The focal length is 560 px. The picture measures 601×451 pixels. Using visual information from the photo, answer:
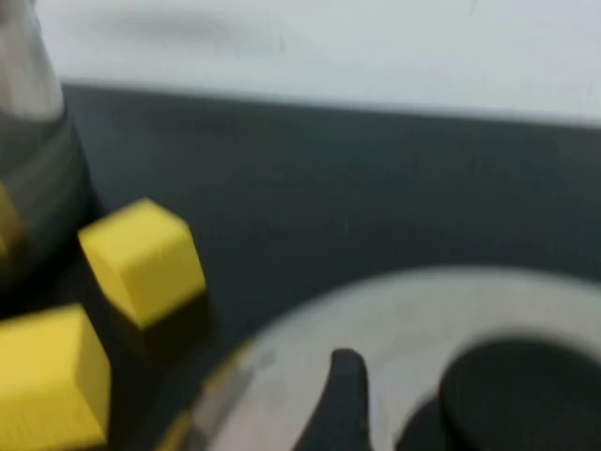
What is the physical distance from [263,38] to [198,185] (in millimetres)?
142

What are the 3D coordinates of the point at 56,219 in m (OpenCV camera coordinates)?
(-0.115, -0.006, 0.277)

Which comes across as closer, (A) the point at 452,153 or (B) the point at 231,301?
(B) the point at 231,301

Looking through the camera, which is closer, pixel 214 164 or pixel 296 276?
pixel 296 276

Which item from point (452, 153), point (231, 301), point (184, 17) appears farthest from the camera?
point (184, 17)

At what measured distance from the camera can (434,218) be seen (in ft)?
0.887

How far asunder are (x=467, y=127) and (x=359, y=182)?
9.0 centimetres

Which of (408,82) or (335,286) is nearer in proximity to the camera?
(335,286)

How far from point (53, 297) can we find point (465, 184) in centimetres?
20.6

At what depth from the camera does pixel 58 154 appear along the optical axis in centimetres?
27.4

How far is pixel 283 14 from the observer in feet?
1.249

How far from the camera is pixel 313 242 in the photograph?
0.262m

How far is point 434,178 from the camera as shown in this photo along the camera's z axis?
299 mm

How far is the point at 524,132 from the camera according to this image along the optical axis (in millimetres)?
332

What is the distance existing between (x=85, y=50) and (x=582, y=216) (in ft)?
1.352

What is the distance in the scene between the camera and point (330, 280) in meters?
0.241

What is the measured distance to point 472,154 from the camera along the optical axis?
31.6 cm

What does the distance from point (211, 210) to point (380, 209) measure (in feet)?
0.283

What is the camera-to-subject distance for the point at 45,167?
0.261 metres

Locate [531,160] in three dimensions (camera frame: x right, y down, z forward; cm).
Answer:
(12.8, -3.8, 30.6)

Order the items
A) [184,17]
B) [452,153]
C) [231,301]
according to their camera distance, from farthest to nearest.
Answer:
[184,17] → [452,153] → [231,301]

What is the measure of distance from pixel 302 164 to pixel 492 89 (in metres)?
0.129

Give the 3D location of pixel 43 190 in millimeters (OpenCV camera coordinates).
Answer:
(-114, -19, 260)
